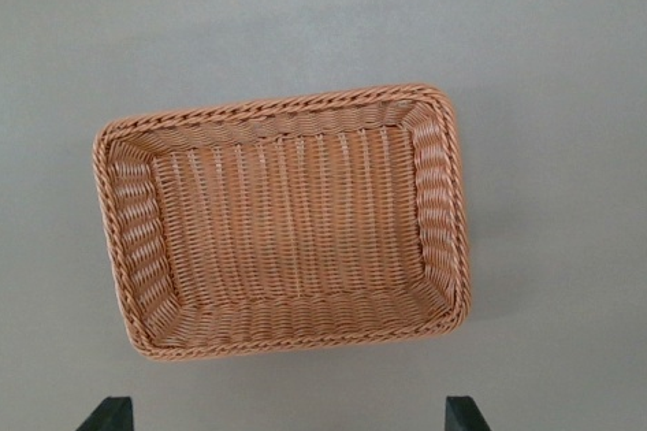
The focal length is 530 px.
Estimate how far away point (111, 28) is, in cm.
53.8
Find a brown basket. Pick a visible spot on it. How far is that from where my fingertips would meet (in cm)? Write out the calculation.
Where the fingertips would meet: at (291, 408), depth ~ 16.4 cm
Brown basket: at (278, 106), depth ~ 49.1 cm
Forward = object depth - fingertip depth = 49.1 - 16.4 = 32.7 cm
Right of the fingertips ~ -3.2 cm
Down from the fingertips ~ -15.7 cm
Distance = sqrt(forward**2 + right**2 + down**2) = sqrt(32.7**2 + (-3.2)**2 + (-15.7)**2) = 36.4 cm
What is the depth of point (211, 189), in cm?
56.0
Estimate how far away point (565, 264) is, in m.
0.563
